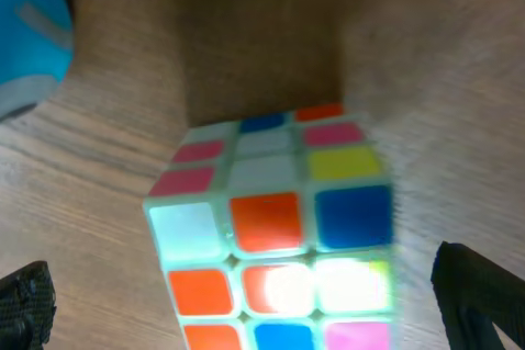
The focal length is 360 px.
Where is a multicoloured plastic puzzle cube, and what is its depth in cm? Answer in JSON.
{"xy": [268, 203], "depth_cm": 7.7}
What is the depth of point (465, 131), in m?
0.121
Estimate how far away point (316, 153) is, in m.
0.089
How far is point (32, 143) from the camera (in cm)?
14.8
